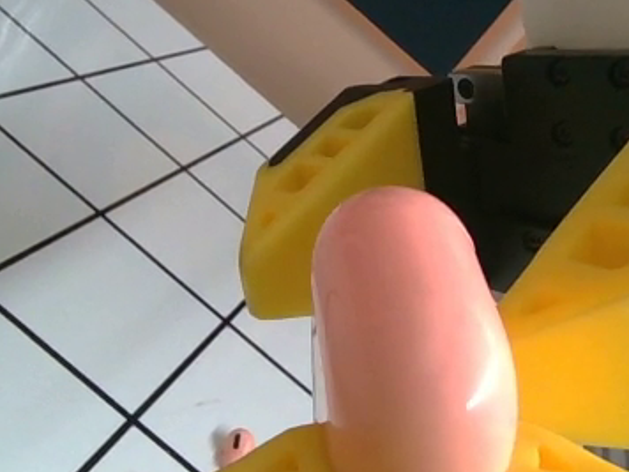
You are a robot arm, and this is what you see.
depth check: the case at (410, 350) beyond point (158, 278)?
nope
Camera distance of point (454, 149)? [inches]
7.1 in
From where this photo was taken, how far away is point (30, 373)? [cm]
33.8 cm
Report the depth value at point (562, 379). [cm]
9.8 cm
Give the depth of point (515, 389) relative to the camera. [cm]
7.4 cm
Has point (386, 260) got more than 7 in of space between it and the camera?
nope
